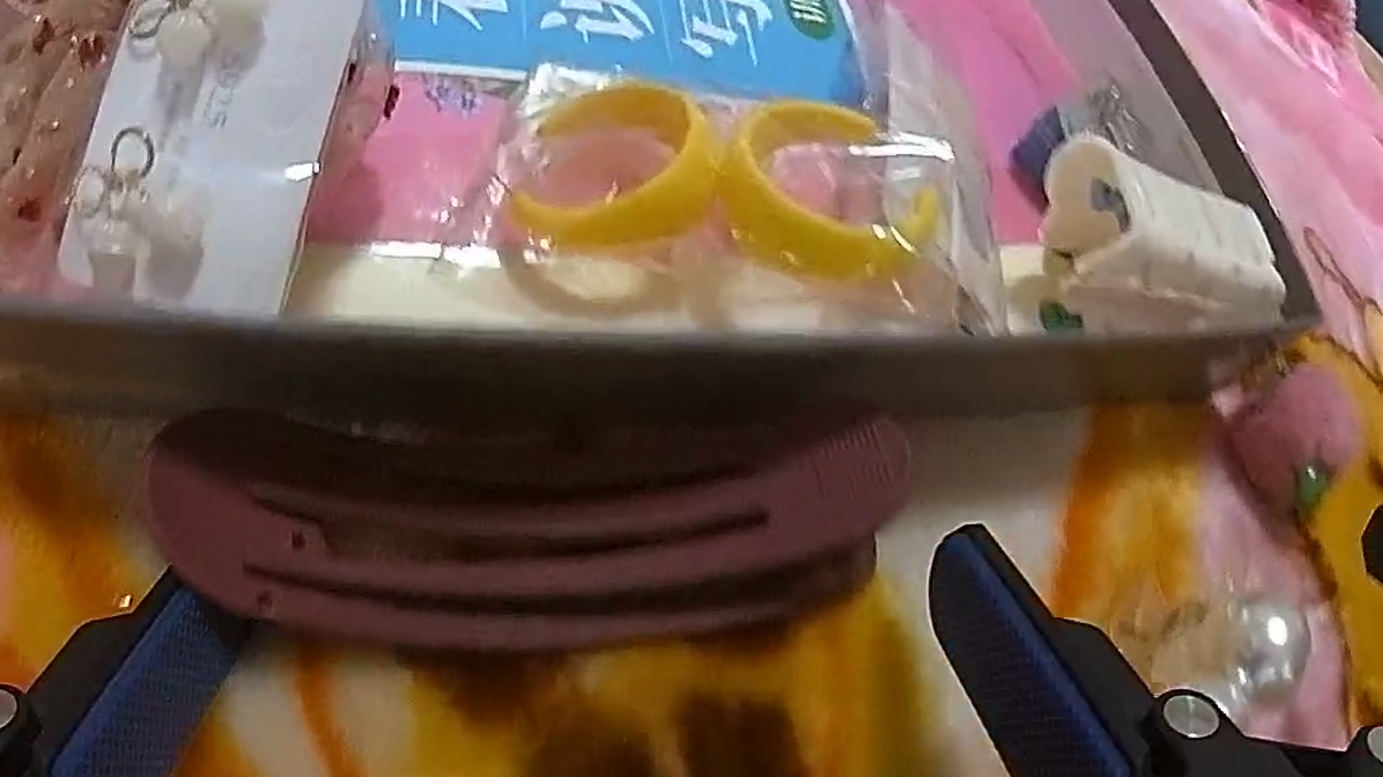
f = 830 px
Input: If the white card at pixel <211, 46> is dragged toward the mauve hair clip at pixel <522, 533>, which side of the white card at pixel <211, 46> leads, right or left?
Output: right
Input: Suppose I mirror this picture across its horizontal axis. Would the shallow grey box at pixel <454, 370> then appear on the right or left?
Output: left
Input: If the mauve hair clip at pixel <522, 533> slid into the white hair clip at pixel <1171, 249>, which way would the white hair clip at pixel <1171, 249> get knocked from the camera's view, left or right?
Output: right
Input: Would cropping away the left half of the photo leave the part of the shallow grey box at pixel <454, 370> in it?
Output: no
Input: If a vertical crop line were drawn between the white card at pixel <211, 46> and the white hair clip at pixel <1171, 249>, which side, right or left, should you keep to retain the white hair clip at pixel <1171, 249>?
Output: right
